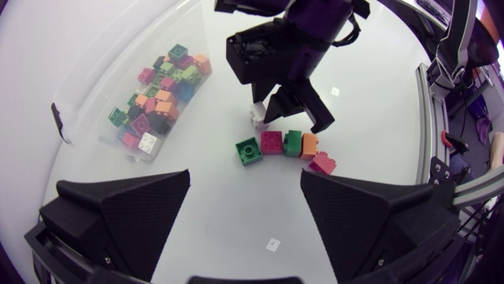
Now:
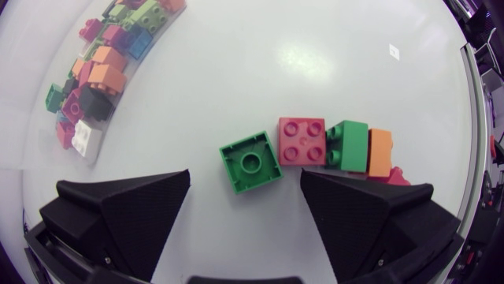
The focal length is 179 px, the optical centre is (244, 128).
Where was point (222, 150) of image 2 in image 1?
[236, 145]
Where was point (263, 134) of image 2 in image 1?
[253, 137]
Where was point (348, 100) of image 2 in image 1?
[299, 123]
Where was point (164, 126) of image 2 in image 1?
[204, 138]
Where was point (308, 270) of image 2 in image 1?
[282, 216]
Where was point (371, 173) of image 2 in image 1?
[304, 153]
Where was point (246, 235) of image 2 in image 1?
[246, 192]
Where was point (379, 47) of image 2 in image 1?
[325, 91]
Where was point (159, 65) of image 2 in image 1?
[199, 106]
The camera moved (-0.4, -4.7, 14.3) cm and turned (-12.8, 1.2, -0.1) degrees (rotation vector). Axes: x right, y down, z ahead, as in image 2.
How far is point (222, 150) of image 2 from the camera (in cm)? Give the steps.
Same point in image 1: (236, 145)
Lens distortion: small
Corrected for the turn = (236, 145) rotated by (12.8, -1.2, 0.1) degrees = (232, 105)
Parallax in y = 105 - 150 = -45 px
Pixels from centre = 105 - 128 = -23 px
Depth = (focal length * move down - pixels from centre * move ahead) / parallax = (179 * (-4.7) - (-23) * 14.3) / (-45) = (-841.3 - (-328.9)) / (-45) = -512.4 / (-45) = 11.4 cm
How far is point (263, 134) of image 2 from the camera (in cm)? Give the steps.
Same point in image 1: (253, 137)
Lens distortion: small
Corrected for the turn = (253, 137) rotated by (12.8, -1.2, 0.1) degrees = (249, 97)
Parallax in y = 97 - 134 = -37 px
Pixels from centre = 97 - 128 = -31 px
Depth = (focal length * move down - pixels from centre * move ahead) / parallax = (179 * (-4.7) - (-31) * 14.3) / (-37) = (-841.3 - (-443.3)) / (-37) = -398 / (-37) = 10.8 cm
